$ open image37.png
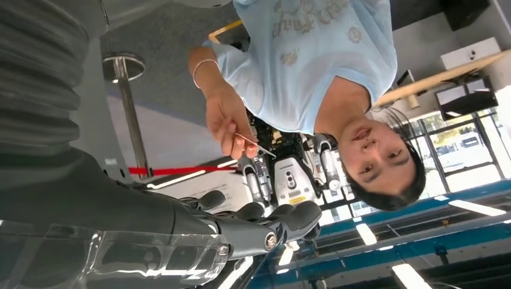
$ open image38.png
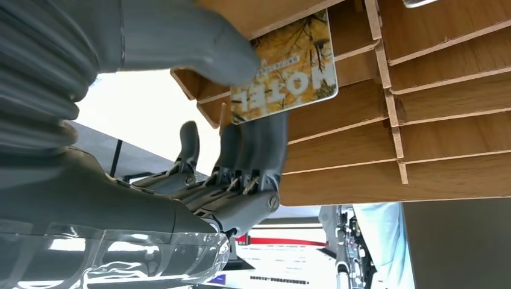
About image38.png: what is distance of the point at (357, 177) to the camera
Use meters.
~0.19 m.
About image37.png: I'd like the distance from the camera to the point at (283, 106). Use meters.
~0.73 m.
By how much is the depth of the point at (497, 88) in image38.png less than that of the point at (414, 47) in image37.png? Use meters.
2.25 m.
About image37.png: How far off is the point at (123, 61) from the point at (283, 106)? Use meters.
~1.82 m.
